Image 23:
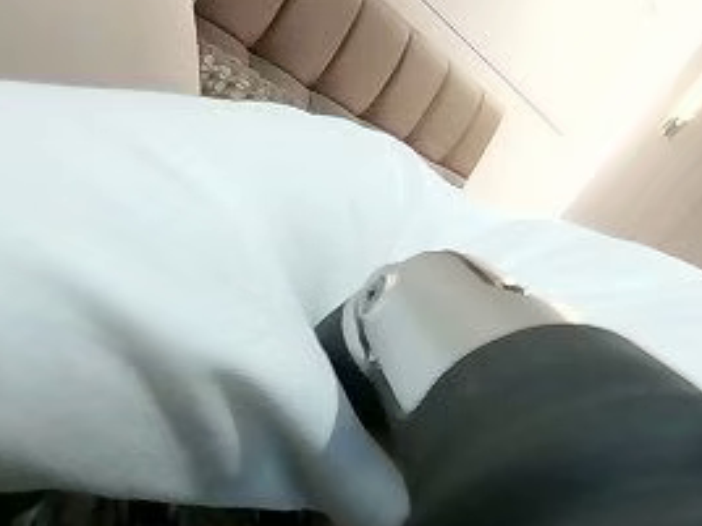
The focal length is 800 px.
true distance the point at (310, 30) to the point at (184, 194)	1499 millimeters
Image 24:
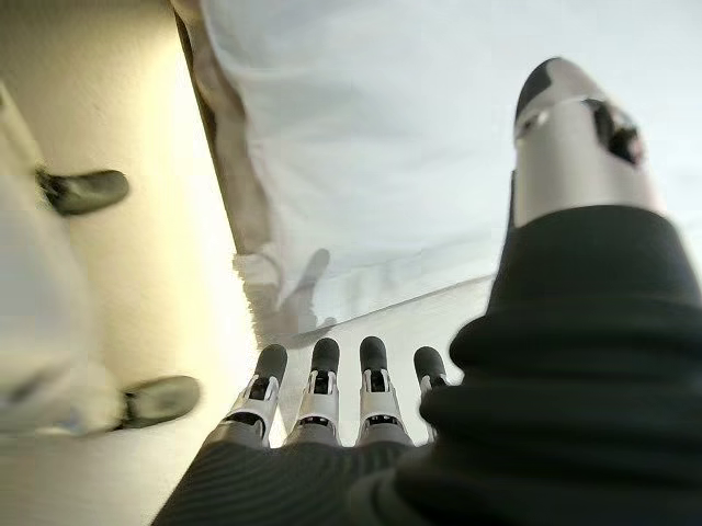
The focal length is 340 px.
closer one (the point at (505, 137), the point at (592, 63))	the point at (505, 137)
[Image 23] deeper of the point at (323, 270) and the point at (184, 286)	the point at (323, 270)
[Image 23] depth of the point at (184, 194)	102 millimeters
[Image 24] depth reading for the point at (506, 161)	316 millimeters
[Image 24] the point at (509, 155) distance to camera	319 millimeters
